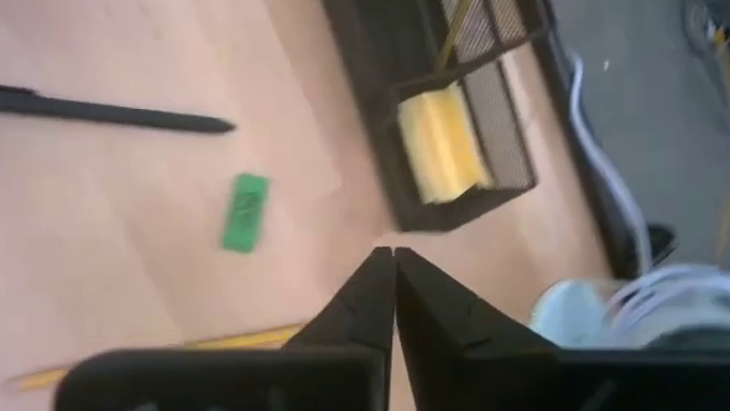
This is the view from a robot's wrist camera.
What's the depth to the black pen at <103, 108>? I need it in m. A rough figure will do. Number only.
Answer:
0.22
what is distance of the spot at pixel <547, 242> to the camera
I need it in m. A rough figure will do. Number only.
Answer:
0.38
Distance from camera to the spot at pixel <578, 332> minus distance to the wooden pencil at <462, 16>: what is it? I need it in m. A rough figure will do. Number only.
Answer:
0.08
whats closer to the camera the spot at pixel <225, 109> or the spot at pixel <714, 285>
Answer:
spot at pixel <225, 109>
